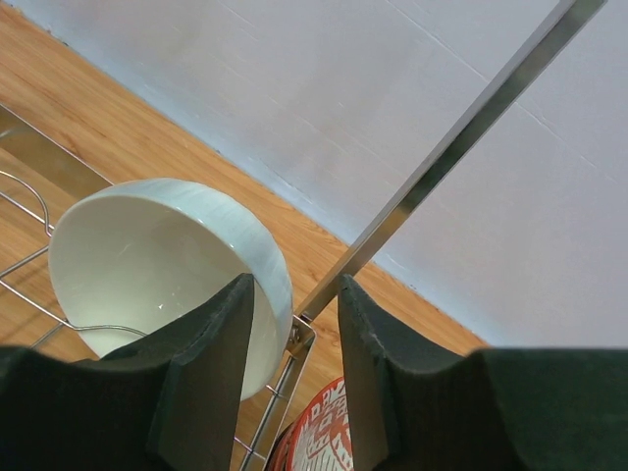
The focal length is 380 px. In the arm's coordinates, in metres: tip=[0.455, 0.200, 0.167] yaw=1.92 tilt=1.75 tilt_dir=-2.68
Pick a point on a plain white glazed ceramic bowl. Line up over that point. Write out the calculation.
Plain white glazed ceramic bowl: at (144, 249)
Where the gripper would land: (271, 311)
Error right in the picture ~ -0.057 m
Error up in the picture ~ 0.036 m
Picture right, in the arm's axes = (cos(yaw), sin(yaw)) = (cos(1.92), sin(1.92)) = (-0.342, 0.940)
Picture up, in the arm's axes = (-sin(yaw), cos(yaw)) = (-0.940, -0.342)
Move = error right * picture right + error up * picture up = -0.057 * (-0.342, 0.940) + 0.036 * (-0.940, -0.342) = (-0.014, -0.066) m
Target = tip + move = (0.455, 0.200) + (-0.014, -0.066) = (0.441, 0.134) m
Length of the move = sqrt((-0.014)**2 + (-0.066)**2) = 0.067 m
Lined up before the move (within 0.02 m)? 0.067 >= 0.02, so no
